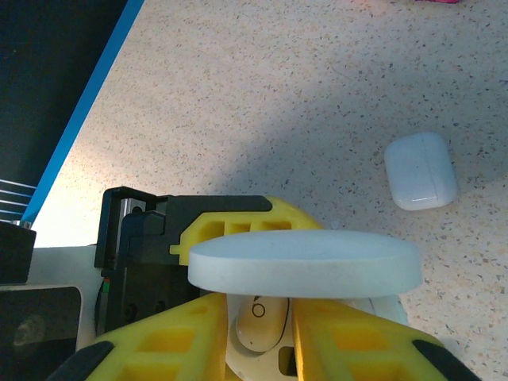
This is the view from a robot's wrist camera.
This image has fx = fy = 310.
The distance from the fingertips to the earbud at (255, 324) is 0.006 m.
